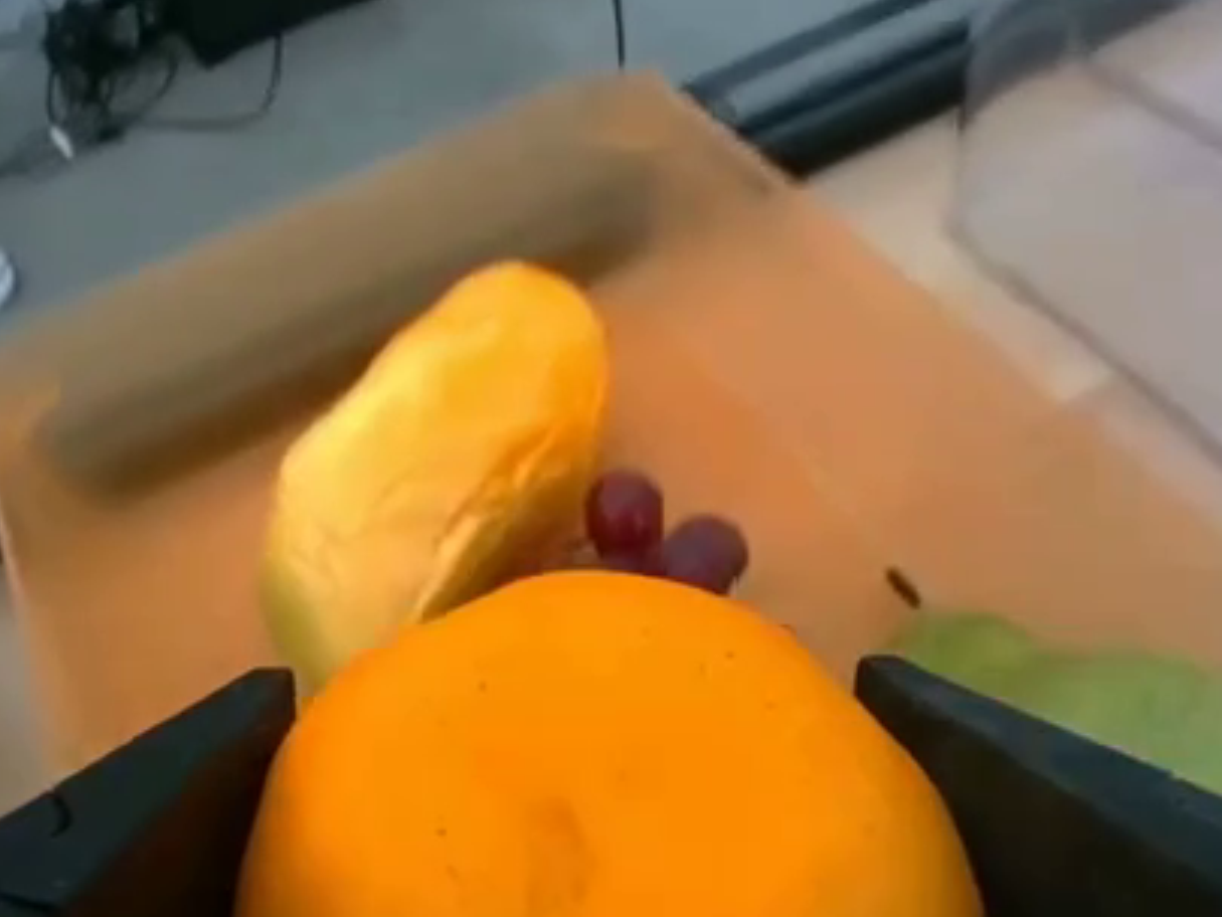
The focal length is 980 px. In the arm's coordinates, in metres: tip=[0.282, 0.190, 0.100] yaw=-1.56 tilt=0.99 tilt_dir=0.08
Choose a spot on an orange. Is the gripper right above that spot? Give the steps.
Orange: pixel (607, 834)
Going straight down, the gripper lands at: (569, 696)
Gap right in the image ≈ 0.003 m
Gap up in the image ≈ -0.024 m
Image right, in the arm's axes = (cos(yaw), sin(yaw)) = (cos(-1.56), sin(-1.56)) = (0.011, -1.000)
Image up, in the arm's axes = (-sin(yaw), cos(yaw)) = (1.000, 0.011)
Move = gap right × image right + gap up × image up = 0.003 × (0.011, -1.000) + (-0.024) × (1.000, 0.011) = (-0.024, -0.003) m
Target = tip + move = (0.282, 0.190) + (-0.024, -0.003) = (0.258, 0.187) m
Distance to move = √((-0.024)² + (-0.003)²) = 0.024 m
Lined up (within 0.02 m)? 0.024 ≥ 0.02, so no
